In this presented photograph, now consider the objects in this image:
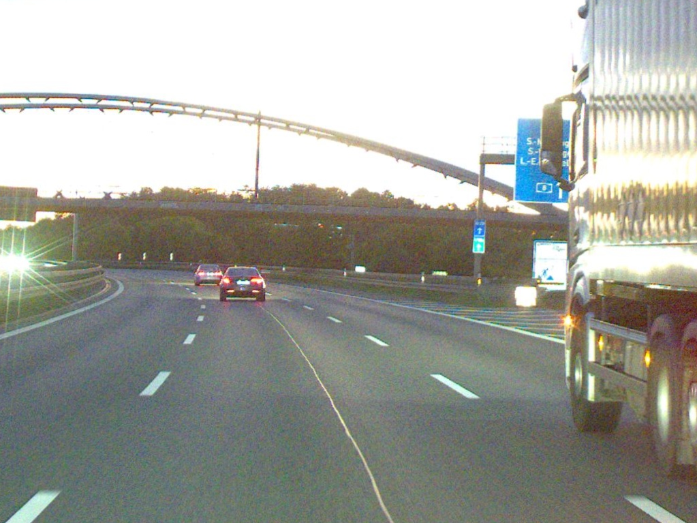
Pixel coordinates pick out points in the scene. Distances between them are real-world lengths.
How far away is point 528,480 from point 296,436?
4484 millimetres

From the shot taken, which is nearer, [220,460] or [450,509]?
[450,509]

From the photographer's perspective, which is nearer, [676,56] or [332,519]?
[332,519]

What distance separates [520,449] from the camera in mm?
18992

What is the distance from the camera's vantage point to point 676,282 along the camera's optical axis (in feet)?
54.4

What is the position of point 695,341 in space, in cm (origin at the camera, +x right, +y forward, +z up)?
(238, 1604, -55)

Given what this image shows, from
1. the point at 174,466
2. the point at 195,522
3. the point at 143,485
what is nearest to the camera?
the point at 195,522

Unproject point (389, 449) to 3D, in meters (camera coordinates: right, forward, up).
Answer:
(0.33, 19.00, -1.52)

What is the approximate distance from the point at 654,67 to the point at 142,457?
490 centimetres

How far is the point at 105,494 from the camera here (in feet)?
49.9

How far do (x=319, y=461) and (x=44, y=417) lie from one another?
17.6ft

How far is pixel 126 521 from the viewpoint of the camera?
13.6 meters

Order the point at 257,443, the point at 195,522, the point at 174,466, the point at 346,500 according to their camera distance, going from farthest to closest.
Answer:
1. the point at 257,443
2. the point at 174,466
3. the point at 346,500
4. the point at 195,522

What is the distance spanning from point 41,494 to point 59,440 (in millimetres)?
4325

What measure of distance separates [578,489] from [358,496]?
1.52 metres

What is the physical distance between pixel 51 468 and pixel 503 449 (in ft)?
13.0

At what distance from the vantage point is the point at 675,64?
16.6 meters

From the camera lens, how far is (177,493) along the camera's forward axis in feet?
50.4

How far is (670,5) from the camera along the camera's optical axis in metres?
16.8

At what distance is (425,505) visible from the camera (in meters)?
14.6

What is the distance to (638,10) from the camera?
18.6 metres

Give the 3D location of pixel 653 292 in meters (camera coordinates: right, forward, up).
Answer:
(2.36, 18.10, -0.23)

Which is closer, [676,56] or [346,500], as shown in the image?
[346,500]
